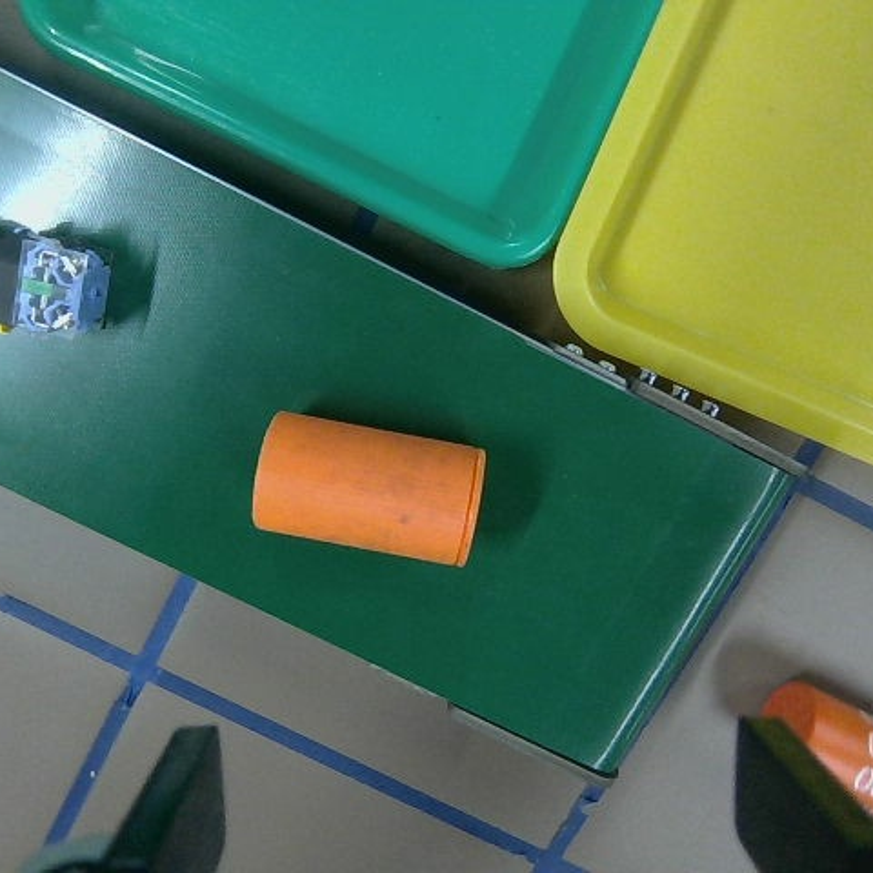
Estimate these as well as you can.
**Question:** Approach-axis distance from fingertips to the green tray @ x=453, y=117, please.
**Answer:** 23.5 cm

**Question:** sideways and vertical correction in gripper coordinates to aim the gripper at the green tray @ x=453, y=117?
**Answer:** right by 0.6 cm; up by 17.4 cm

